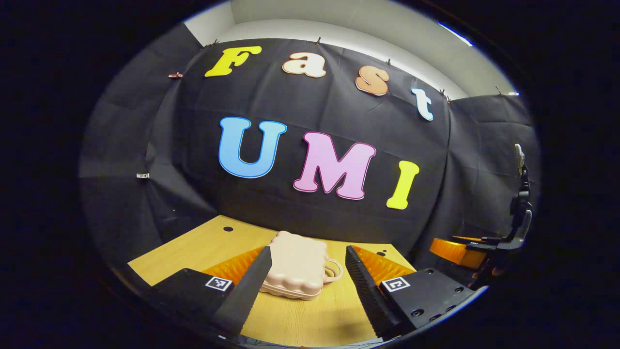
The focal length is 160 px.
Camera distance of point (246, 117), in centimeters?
That's 65.2 cm.
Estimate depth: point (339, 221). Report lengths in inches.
29.9 in or so.
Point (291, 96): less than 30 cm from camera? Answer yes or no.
No.
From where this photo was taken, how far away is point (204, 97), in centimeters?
The camera is 62.1 cm from point (204, 97).
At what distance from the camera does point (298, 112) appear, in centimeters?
66.4 cm, roughly.
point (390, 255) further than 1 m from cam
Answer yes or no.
No.
